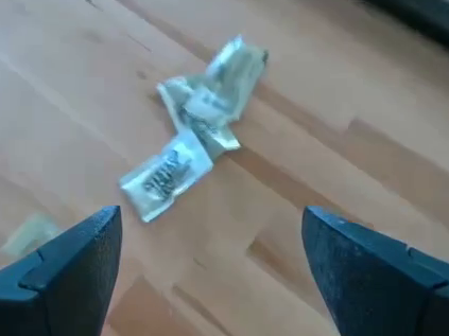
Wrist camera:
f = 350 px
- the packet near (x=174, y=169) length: 6 cm
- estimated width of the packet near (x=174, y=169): 3 cm
